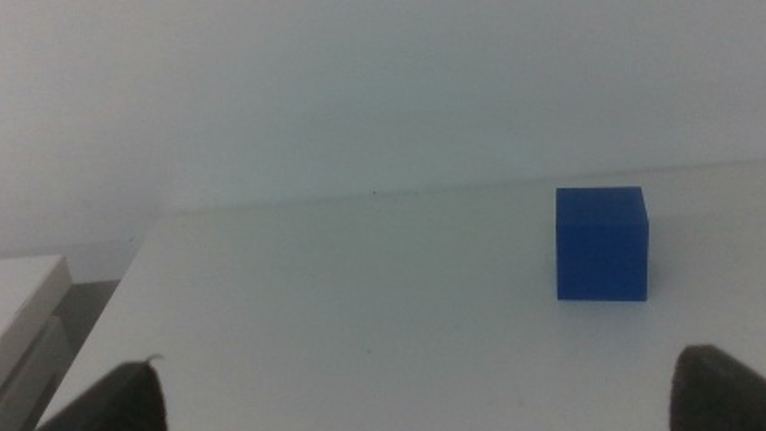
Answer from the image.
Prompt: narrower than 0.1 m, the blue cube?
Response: Yes

